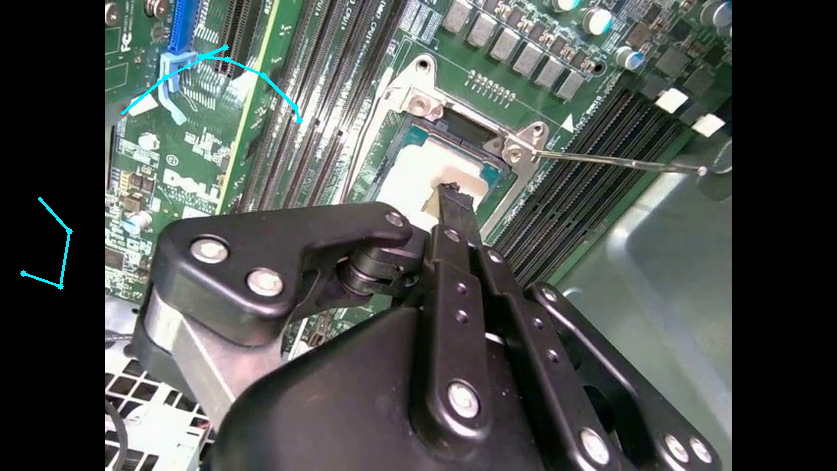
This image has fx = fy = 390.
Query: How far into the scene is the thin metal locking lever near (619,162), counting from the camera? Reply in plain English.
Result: Depth: 12.5 centimeters.
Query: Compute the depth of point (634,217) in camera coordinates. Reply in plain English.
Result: Close to 18.8 centimeters.
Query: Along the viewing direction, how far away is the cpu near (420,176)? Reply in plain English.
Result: About 17.0 centimeters from the camera.
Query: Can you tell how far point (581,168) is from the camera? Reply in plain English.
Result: That's 17.3 centimeters.
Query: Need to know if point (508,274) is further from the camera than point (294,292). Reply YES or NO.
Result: YES.
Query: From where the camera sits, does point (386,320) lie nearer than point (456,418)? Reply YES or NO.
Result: NO.
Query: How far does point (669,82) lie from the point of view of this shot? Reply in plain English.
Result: It's 15.2 centimeters away.
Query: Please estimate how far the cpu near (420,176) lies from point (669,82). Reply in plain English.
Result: It's about 10.6 centimeters.
